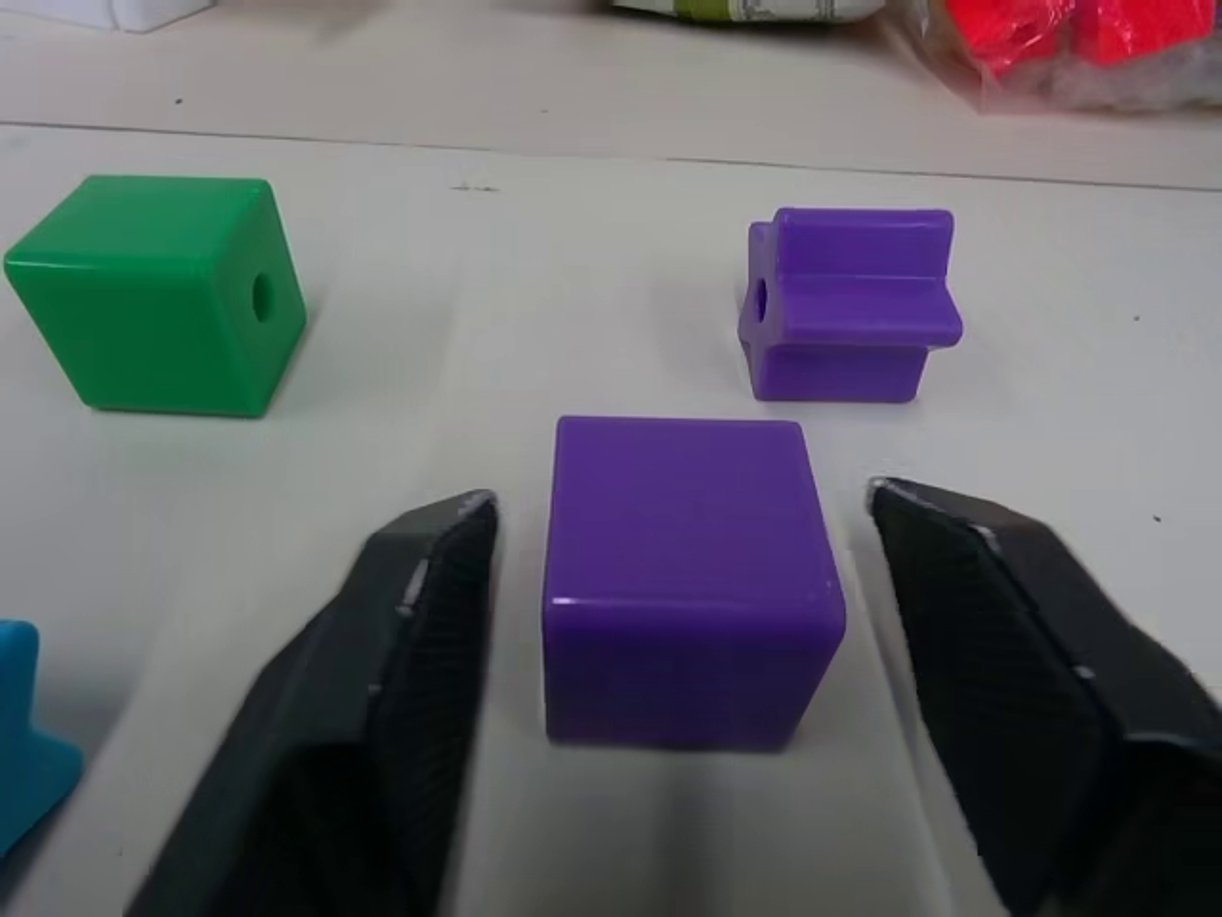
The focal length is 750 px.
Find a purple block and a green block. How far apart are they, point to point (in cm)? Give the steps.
Purple block: at (688, 575), depth ≈ 7.7 cm
Green block: at (163, 287), depth ≈ 11.0 cm
Gap in the image plane ≈ 8.3 cm
Depth gap = 11.0 − 7.7 = 3.3 cm
Straight-line distance = √(gap in the image plane² + depth gap²) = √(8.3² + 3.3²) = 8.9 cm
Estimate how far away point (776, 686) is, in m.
0.080
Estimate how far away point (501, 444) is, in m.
0.127
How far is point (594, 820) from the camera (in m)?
0.084
